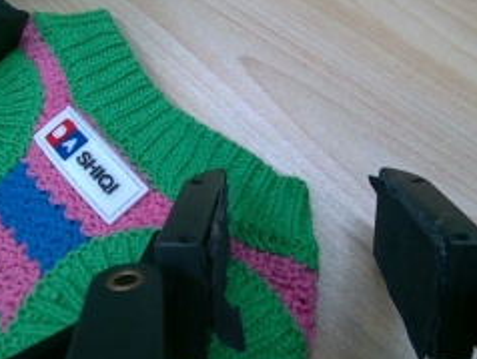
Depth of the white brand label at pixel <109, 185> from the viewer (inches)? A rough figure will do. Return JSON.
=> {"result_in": 5}
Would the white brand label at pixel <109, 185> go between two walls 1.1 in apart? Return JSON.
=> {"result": true}
